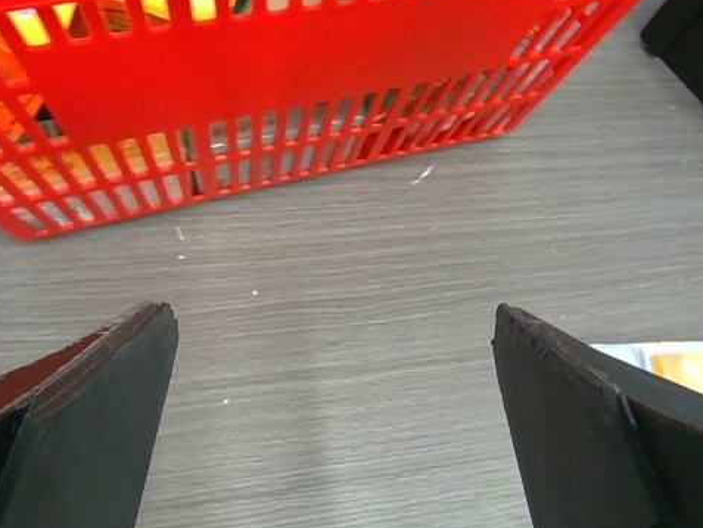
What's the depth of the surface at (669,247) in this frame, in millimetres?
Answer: 451 millimetres
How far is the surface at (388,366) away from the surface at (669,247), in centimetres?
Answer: 24.9 centimetres
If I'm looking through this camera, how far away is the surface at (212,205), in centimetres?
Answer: 40.5 centimetres
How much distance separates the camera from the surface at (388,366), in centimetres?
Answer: 38.0 centimetres
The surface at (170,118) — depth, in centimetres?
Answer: 28.6 centimetres
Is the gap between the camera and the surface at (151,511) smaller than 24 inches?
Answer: yes
